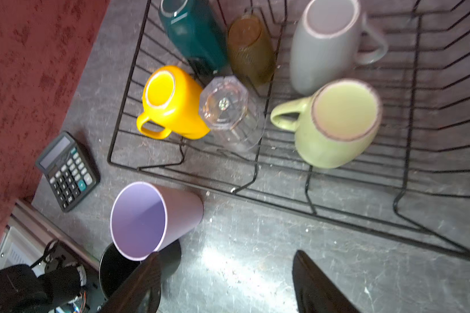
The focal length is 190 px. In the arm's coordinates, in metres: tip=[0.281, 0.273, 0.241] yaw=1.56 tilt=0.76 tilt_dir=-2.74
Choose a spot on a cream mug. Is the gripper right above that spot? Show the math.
Cream mug: pixel (335, 123)
Going straight down, the gripper lands at: (276, 220)
Offset right in the image ≈ 0.073 m
Offset up in the image ≈ 0.095 m
Image right, in the arm's axes = (cos(yaw), sin(yaw)) = (cos(1.56), sin(1.56)) = (0.011, 1.000)
Image up, in the arm's axes = (-sin(yaw), cos(yaw)) = (-1.000, 0.011)
Move = offset right × image right + offset up × image up = 0.073 × (0.011, 1.000) + 0.095 × (-1.000, 0.011) = (-0.094, 0.074) m
New position = tip + move = (0.281, 0.273) + (-0.094, 0.074) = (0.187, 0.347) m
Length of the move = √((-0.094)² + 0.074²) = 0.120 m
Lined up (within 0.02 m)? 0.120 ≥ 0.02, so no
